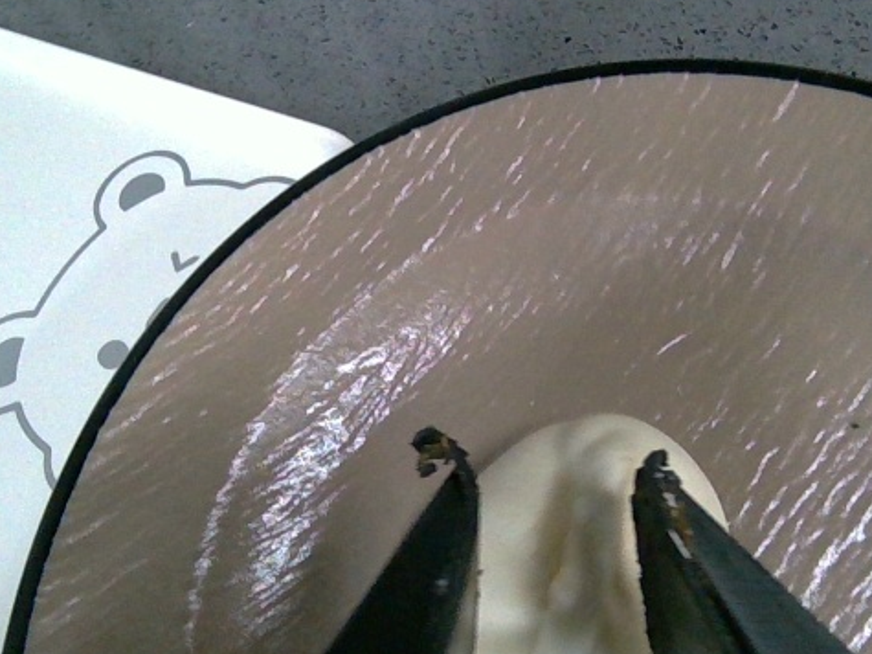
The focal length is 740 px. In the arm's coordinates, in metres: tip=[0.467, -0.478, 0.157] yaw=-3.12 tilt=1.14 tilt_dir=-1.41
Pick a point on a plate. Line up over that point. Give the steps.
Plate: pixel (782, 265)
Going straight down, the gripper lands at: (563, 535)
Offset right in the picture ≈ 0.046 m
Offset up in the picture ≈ 0.056 m
Picture right, in the arm's axes = (cos(yaw), sin(yaw)) = (cos(-3.12), sin(-3.12)) = (-1.000, -0.022)
Picture up, in the arm's axes = (-sin(yaw), cos(yaw)) = (0.022, -1.000)
Move = offset right * picture right + offset up * picture up = 0.046 * (-1.000, -0.022) + 0.056 * (0.022, -1.000) = (-0.045, -0.057) m
New position = tip + move = (0.467, -0.478) + (-0.045, -0.057) = (0.422, -0.535) m
Distance to move = sqrt((-0.045)^2 + (-0.057)^2) = 0.073 m
Lined up to begin with (within 0.02 m)? 0.073 >= 0.02, so no
